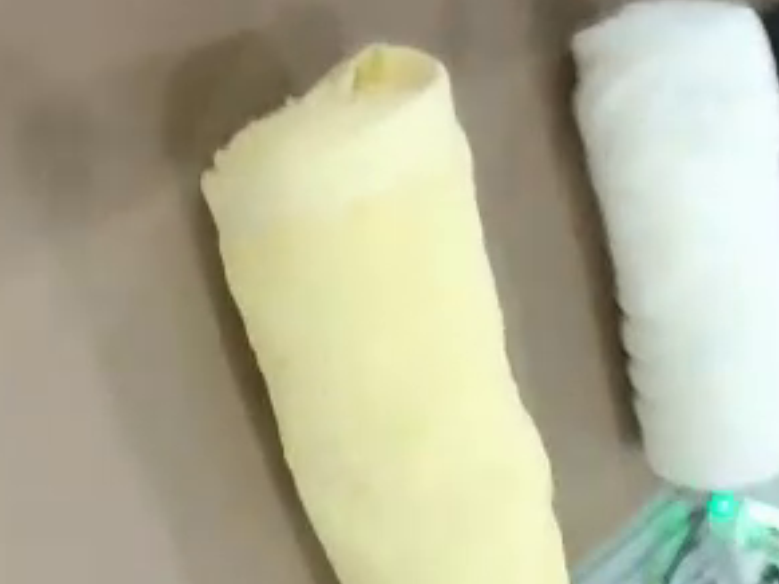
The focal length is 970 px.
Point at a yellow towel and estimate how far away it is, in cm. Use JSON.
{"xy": [341, 196], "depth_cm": 25.5}
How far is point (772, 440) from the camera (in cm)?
40.6
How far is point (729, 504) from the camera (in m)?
0.787
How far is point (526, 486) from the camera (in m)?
0.304
